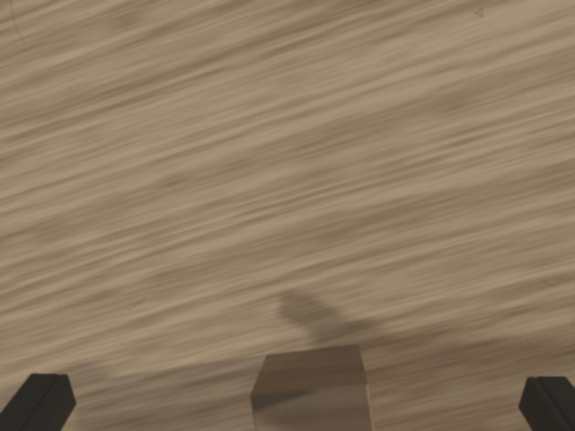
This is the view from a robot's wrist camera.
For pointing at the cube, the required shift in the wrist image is down.
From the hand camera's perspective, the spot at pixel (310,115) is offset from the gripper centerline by 4.8 centimeters up.
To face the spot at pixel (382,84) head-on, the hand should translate 3.5 centimeters right and 6.0 centimeters up.
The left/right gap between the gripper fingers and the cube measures 0.6 centimeters right.
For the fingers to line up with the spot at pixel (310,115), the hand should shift 0.6 centimeters right.
